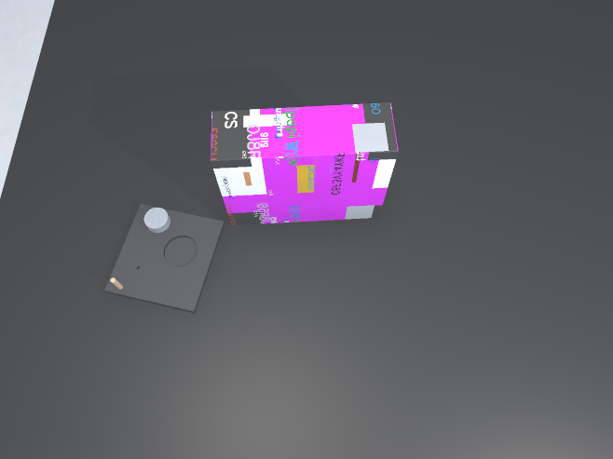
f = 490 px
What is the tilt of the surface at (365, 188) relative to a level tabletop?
90 deg.
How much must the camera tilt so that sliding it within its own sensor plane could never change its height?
25 deg.
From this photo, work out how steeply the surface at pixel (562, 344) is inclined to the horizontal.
0 deg.
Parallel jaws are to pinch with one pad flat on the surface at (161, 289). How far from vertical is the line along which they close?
0 deg.
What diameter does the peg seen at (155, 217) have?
3 centimeters.
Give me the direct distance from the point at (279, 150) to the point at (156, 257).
20 centimeters.
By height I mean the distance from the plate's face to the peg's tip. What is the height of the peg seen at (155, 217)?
1 centimeter.
